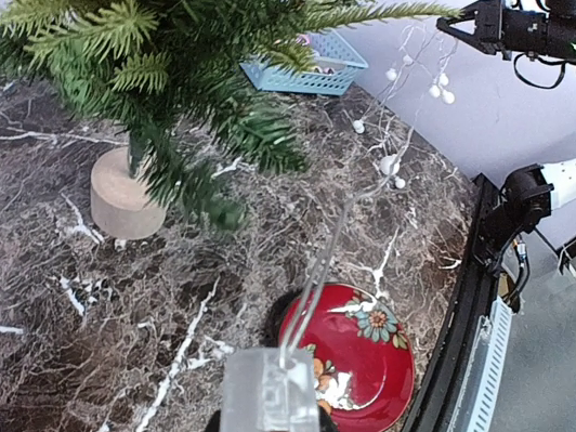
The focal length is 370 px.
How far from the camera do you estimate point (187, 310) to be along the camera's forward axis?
0.311m

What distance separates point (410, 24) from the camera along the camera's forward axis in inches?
27.26

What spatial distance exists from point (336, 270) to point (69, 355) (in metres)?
0.286

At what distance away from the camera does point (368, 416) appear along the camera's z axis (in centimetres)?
30.7

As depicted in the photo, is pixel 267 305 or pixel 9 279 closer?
pixel 9 279

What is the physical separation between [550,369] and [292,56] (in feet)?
2.087

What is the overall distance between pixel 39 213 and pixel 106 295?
108 mm

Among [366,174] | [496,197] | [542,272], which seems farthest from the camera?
[496,197]

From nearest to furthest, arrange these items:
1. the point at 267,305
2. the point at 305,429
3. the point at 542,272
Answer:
the point at 305,429 → the point at 267,305 → the point at 542,272

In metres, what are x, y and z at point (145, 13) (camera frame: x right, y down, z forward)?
(-0.061, -0.090, 0.139)

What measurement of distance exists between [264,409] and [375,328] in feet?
1.047

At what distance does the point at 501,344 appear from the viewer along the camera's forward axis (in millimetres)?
459

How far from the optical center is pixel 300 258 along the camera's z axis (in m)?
0.401

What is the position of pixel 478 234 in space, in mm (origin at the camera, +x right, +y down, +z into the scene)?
(329, 30, 585)

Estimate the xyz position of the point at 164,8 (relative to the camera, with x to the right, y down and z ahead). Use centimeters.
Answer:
(-5.5, -9.5, 14.5)

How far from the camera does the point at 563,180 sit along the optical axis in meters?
0.478

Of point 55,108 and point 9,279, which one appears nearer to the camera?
point 9,279

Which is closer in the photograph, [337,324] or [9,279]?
[9,279]

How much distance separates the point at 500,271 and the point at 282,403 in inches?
23.93

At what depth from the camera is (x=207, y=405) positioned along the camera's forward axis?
0.267m

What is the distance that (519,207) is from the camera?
0.514 meters

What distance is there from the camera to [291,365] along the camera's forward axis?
89 mm

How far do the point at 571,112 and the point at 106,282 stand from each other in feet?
2.799
